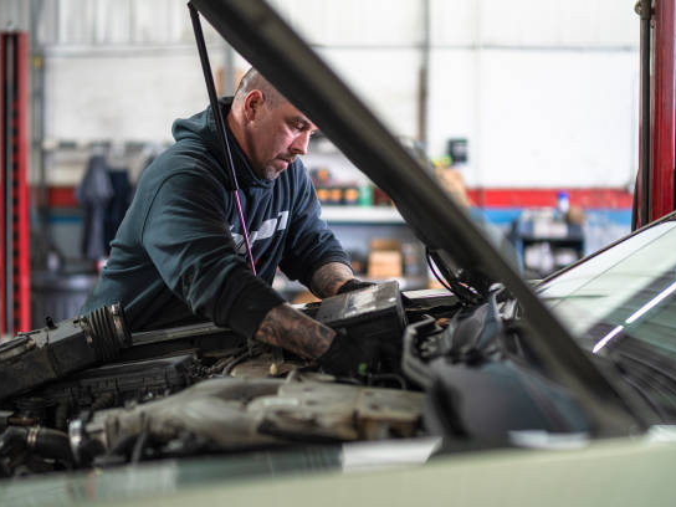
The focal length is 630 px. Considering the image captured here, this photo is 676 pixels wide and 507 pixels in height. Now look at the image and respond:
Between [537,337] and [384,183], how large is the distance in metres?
0.55

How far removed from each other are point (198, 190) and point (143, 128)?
5552 millimetres

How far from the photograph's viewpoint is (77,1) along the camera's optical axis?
685cm

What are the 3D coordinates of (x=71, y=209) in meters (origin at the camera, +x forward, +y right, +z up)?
(6.84, -2.91, 0.48)

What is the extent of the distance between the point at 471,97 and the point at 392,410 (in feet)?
21.2

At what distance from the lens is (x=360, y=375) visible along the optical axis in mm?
1355

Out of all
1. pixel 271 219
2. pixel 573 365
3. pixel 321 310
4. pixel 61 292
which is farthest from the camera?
pixel 61 292

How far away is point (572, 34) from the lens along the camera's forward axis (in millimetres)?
6938

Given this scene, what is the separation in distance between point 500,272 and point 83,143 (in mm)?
6303

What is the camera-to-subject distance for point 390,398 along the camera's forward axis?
1.11 m

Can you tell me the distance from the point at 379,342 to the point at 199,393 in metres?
0.44

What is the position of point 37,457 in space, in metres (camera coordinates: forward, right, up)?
(1.33, -0.64, -0.43)

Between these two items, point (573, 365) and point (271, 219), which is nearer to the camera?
point (573, 365)

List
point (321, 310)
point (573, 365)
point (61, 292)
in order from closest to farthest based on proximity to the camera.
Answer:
point (573, 365)
point (321, 310)
point (61, 292)

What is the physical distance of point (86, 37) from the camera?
22.5 feet

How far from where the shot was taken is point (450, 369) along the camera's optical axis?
97 cm

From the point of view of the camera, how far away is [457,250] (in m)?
1.12

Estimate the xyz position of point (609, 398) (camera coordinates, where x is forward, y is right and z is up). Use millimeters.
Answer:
(948, 409, -218)

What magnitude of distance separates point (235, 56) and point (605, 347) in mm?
6018

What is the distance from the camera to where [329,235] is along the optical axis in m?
2.47

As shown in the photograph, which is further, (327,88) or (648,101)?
(648,101)

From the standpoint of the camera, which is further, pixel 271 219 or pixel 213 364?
pixel 271 219

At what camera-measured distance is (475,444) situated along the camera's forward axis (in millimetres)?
828
